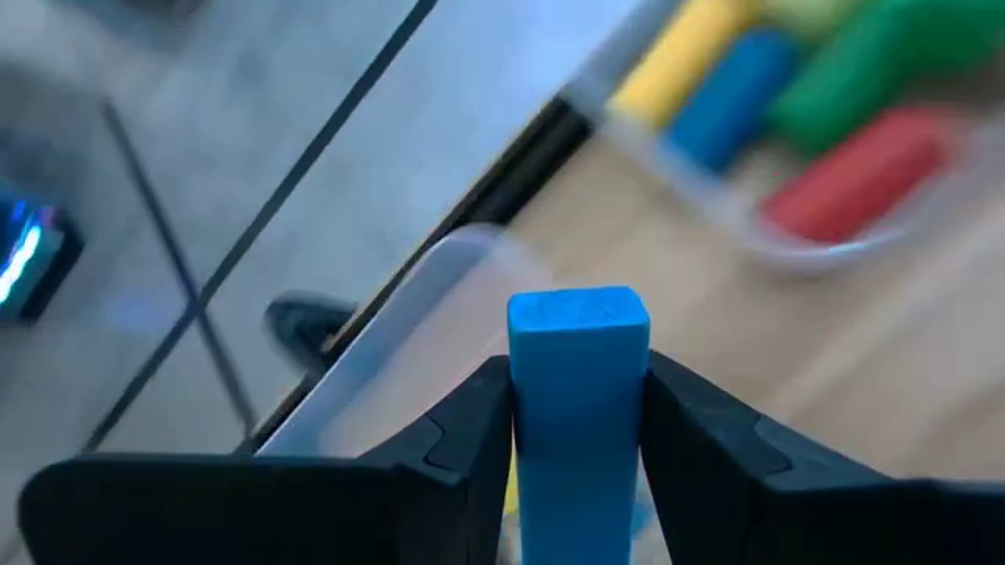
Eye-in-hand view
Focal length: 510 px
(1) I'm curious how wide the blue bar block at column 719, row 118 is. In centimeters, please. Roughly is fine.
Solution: 3 centimeters
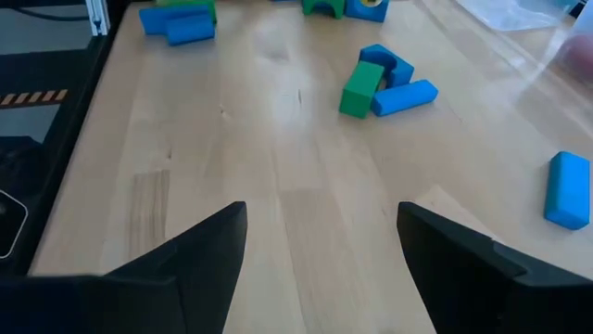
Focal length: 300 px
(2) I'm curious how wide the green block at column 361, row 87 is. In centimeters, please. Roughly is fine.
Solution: 3 centimeters
